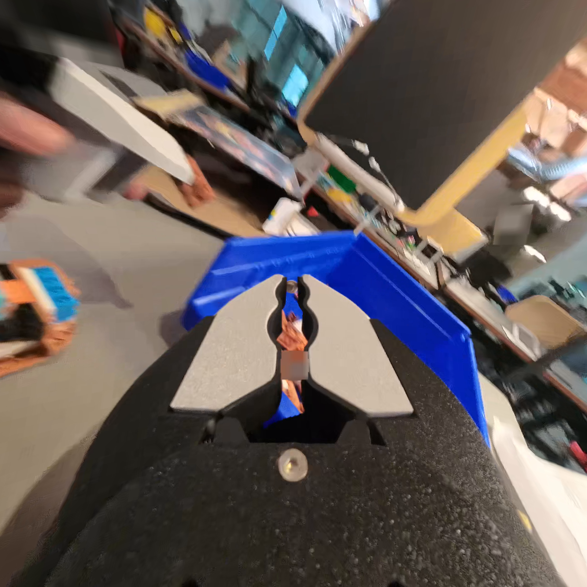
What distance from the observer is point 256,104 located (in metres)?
3.486

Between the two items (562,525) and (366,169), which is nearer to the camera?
(562,525)

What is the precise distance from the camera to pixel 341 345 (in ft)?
0.275

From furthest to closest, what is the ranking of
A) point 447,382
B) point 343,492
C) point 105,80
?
point 105,80
point 447,382
point 343,492

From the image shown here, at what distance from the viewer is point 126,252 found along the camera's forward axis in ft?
0.784

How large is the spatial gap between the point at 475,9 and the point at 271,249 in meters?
0.574

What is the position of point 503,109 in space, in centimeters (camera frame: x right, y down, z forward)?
(33.5, -29.4, 39.3)

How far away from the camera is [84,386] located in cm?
15.2

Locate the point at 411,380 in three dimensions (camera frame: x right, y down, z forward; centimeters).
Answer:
(3.5, 2.6, 7.3)

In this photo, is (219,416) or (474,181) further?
(474,181)

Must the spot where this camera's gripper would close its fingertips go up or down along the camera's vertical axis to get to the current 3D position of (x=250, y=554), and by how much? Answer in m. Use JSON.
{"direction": "down", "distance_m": 0.050}

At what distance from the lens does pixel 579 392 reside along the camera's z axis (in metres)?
1.448

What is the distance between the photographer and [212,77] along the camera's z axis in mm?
2024

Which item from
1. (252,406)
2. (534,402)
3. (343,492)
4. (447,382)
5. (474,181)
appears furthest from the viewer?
(534,402)

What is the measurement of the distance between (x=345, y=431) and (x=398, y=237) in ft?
7.161

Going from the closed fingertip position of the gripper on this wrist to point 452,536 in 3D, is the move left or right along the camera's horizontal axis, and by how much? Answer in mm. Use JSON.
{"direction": "right", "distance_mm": 27}

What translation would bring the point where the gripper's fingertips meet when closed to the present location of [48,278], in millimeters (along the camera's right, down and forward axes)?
(-143, 0, 0)

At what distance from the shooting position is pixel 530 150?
4.572m

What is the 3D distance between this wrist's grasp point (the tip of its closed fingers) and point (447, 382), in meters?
0.220

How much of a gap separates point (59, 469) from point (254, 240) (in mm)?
165

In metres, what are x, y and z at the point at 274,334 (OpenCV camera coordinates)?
(-0.008, 0.016, 0.098)

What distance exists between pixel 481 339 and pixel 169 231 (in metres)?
1.852

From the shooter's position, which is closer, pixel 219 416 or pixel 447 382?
pixel 219 416

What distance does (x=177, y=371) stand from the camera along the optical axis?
73mm

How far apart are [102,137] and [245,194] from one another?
40.5 centimetres

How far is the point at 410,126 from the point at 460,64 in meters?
0.117

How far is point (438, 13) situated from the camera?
0.414m
